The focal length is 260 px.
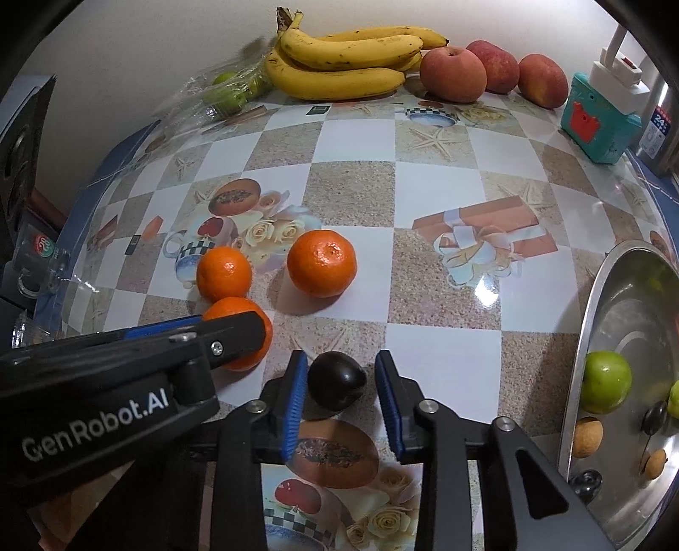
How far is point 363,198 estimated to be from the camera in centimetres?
17.2

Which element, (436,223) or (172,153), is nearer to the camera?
(436,223)

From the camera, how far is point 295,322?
0.489ft

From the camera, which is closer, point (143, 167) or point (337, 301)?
point (337, 301)

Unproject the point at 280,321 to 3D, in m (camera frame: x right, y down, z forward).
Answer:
(-0.034, 0.018, 0.151)

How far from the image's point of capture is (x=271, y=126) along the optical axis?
227 mm

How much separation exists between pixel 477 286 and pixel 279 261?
123 millimetres

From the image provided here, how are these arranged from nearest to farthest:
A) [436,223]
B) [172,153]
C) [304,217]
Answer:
[436,223], [304,217], [172,153]

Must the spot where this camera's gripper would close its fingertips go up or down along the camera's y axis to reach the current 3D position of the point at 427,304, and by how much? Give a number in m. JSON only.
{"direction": "up", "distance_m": 0.029}

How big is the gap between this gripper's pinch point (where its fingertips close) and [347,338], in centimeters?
1.6

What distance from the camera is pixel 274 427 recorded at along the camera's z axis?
7.3 cm

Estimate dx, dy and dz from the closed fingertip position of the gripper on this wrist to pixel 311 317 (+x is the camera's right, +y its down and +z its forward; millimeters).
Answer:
(-16, -21, 19)

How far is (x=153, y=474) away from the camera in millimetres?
47

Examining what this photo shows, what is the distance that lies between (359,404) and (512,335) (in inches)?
3.66

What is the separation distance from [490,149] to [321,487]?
27.0 centimetres

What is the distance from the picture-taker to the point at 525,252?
13.5 cm

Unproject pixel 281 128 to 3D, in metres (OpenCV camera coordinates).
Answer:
(-0.058, -0.166, 0.222)

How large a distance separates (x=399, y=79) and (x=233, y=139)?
0.622 feet

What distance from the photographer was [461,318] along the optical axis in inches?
5.17

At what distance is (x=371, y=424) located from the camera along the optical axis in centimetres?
12.1

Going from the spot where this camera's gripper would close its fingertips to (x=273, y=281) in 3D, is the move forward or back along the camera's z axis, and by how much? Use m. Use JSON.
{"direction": "forward", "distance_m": 0.033}

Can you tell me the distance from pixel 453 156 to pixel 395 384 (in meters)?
0.177

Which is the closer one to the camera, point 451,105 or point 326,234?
point 326,234

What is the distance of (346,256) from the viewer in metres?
0.131

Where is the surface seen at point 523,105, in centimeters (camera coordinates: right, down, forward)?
(22.4, -22.5, 19.2)

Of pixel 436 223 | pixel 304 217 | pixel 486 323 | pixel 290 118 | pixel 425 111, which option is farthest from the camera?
pixel 290 118

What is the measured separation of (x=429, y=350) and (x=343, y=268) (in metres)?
0.062
